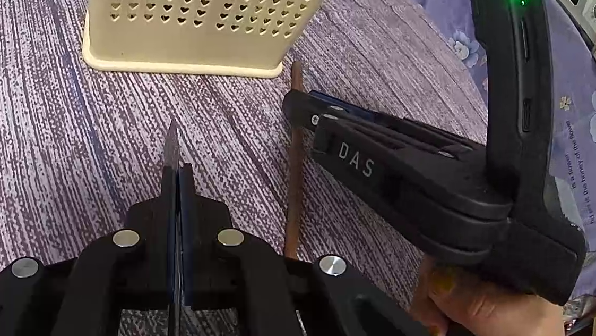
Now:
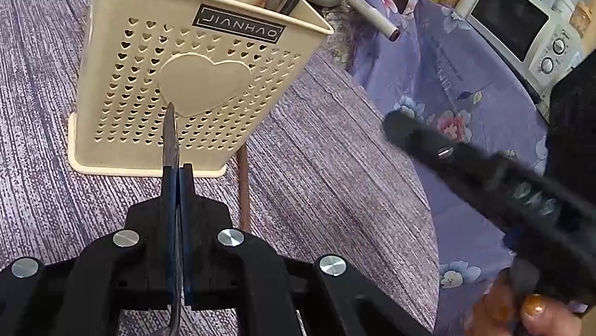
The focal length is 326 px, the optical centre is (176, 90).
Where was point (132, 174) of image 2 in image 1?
[164, 70]
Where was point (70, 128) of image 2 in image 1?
[86, 19]
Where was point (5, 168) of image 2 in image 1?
[3, 69]
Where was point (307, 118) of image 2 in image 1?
[368, 26]
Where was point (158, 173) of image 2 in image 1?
[196, 71]
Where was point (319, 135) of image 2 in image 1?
[383, 45]
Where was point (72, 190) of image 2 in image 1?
[85, 90]
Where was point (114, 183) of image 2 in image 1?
[140, 80]
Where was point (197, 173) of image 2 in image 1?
[247, 73]
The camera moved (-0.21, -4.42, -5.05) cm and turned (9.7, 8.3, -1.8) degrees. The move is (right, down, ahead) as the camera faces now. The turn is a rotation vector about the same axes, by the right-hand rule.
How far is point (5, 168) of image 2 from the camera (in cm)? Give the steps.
In image 1: (3, 69)
Lens distortion: too large to triangulate
Estimated depth ≈ 20.4 cm
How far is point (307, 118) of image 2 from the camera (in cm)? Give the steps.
In image 1: (368, 26)
Lens distortion: too large to triangulate
Estimated depth ≈ 39.0 cm
